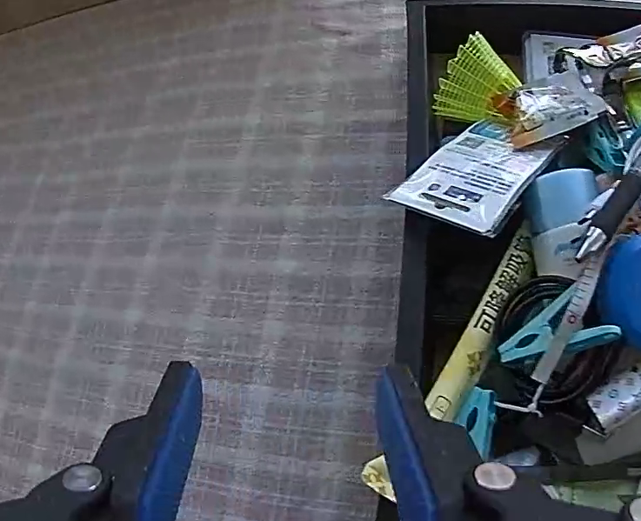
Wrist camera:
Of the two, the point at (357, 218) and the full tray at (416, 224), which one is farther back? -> point at (357, 218)
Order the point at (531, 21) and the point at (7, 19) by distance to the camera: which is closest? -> point at (531, 21)
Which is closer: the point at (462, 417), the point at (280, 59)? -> point at (462, 417)
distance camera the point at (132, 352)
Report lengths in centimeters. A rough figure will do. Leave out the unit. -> 32
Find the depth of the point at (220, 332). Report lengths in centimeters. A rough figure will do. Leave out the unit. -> 31
